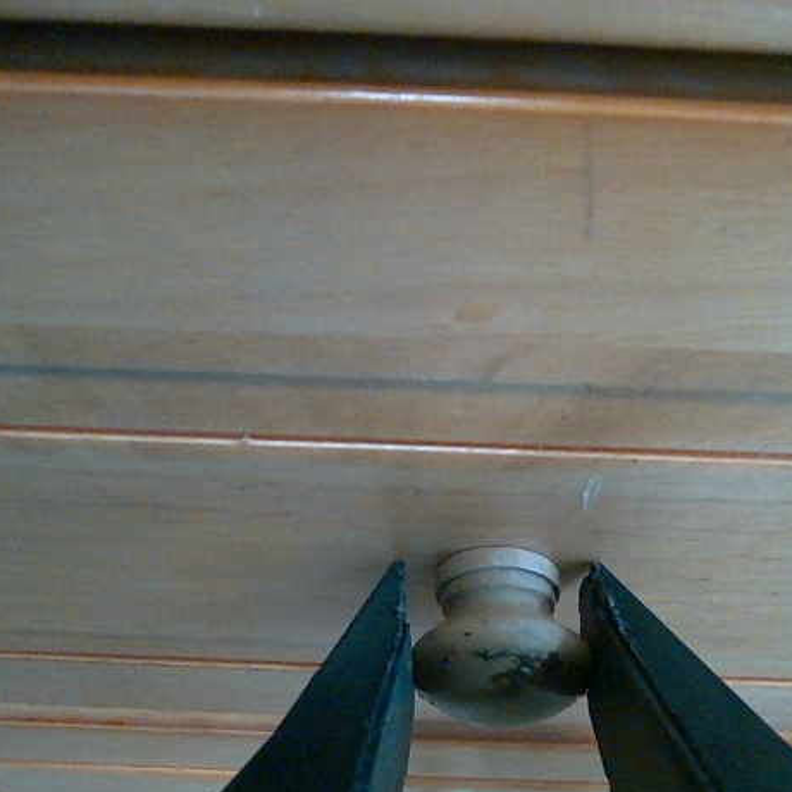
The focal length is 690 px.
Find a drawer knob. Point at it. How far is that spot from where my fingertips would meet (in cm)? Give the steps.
Where the fingertips would meet: at (479, 575), depth ≈ 10.0 cm
Drawer knob: at (501, 639), depth ≈ 8.5 cm
Forward = object depth - fingertip depth = 8.5 - 10.0 = -1.5 cm
Right of the fingertips ≈ 0.2 cm
Down from the fingertips ≈ 0.5 cm
Total distance = sqrt(forward^2 + right^2 + down^2) = sqrt((-1.5)^2 + 0.2^2 + 0.5^2) = 1.6 cm
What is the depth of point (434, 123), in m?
0.053
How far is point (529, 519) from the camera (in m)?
0.091
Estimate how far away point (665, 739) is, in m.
0.068
